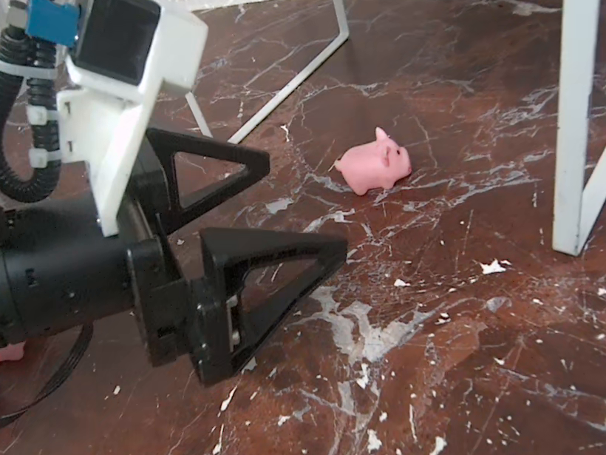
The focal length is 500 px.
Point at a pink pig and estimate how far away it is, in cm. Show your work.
Location: (375, 163)
Endpoints: (348, 184), (399, 146)
Apparent size = sqrt((399 - 348)^2 + (184 - 146)^2) = 64 px
True size ≈ 4.1 cm
Distance from the camera = focal length * true size / apparent size = 500 * 4.1 / 64 = 32.0 cm
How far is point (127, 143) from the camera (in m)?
0.199
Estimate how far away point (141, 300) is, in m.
0.203
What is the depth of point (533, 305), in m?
0.250
